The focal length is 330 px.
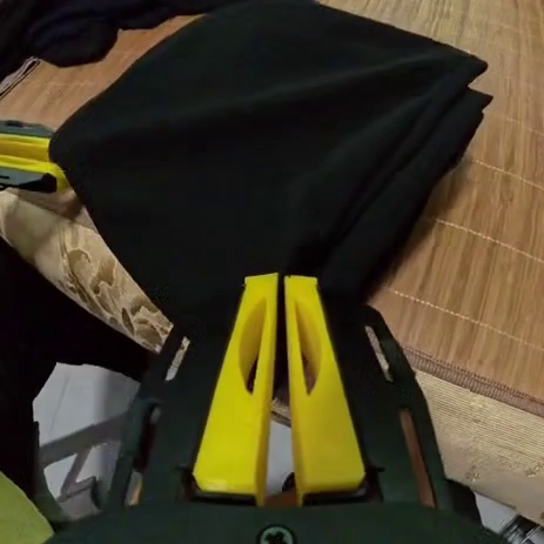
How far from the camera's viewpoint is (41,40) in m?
0.41

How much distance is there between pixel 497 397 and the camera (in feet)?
0.58

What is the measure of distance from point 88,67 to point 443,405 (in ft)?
1.95

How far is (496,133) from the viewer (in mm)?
236

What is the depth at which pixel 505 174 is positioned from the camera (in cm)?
22.3

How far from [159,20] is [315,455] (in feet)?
1.81

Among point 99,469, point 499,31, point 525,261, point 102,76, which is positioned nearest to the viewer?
point 525,261

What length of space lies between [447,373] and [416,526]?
178mm

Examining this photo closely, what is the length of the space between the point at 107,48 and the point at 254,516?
1.878 ft

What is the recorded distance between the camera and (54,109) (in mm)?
381

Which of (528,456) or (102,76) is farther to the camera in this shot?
(102,76)

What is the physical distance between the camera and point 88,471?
77.8 centimetres

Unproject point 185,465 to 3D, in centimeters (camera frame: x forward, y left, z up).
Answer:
(5.9, 1.8, -4.0)

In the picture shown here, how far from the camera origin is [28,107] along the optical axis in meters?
0.41

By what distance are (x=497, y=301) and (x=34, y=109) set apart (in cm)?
63.1

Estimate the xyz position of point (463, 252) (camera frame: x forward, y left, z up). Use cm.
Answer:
(21.3, -13.9, 1.6)

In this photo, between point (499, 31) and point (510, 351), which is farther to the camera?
point (499, 31)

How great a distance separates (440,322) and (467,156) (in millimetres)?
143

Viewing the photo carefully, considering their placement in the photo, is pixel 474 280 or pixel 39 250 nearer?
pixel 474 280

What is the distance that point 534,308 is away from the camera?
19.0cm

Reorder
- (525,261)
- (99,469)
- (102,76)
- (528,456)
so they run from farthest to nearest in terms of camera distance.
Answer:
1. (99,469)
2. (102,76)
3. (525,261)
4. (528,456)

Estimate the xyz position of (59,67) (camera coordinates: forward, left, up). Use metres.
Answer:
(0.422, 0.356, 0.346)

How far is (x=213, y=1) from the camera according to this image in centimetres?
36.1
